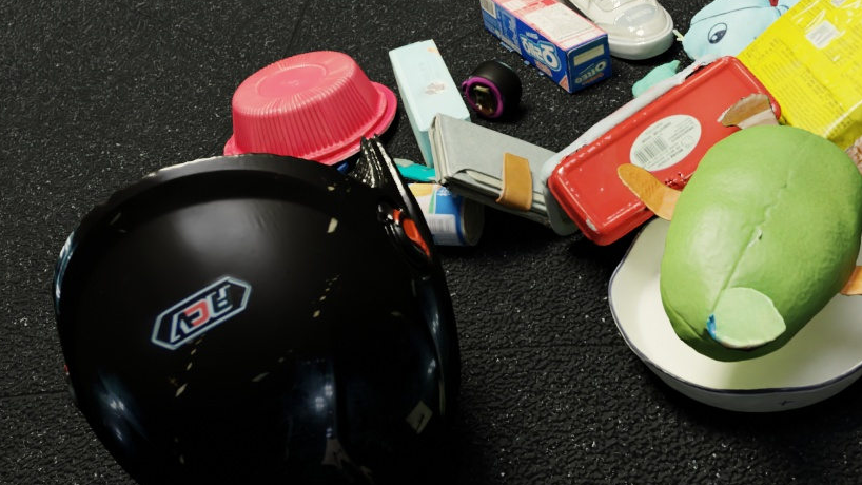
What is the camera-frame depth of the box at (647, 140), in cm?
80.8
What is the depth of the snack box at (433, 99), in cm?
96.7
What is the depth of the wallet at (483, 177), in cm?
84.4
